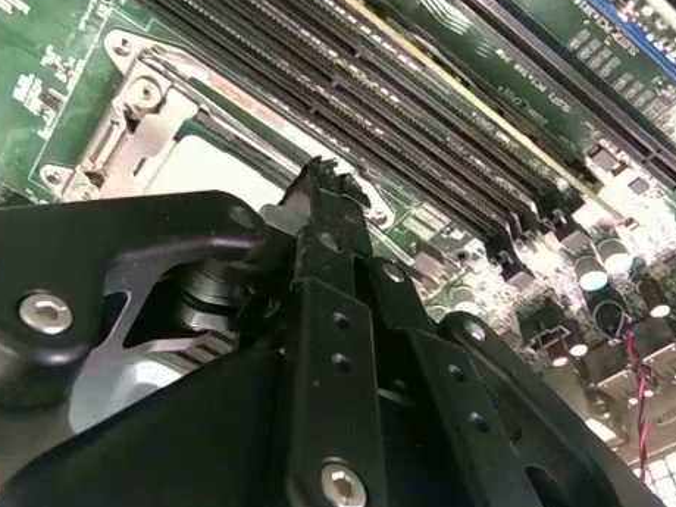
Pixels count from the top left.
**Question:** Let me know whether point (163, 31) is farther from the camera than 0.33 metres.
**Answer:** no

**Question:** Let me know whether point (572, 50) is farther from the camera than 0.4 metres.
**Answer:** no

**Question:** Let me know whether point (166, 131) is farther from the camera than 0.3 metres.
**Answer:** no

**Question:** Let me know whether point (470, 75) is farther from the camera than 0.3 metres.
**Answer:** no

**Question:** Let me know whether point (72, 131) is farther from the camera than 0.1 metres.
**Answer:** yes

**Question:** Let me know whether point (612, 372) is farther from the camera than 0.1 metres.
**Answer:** yes

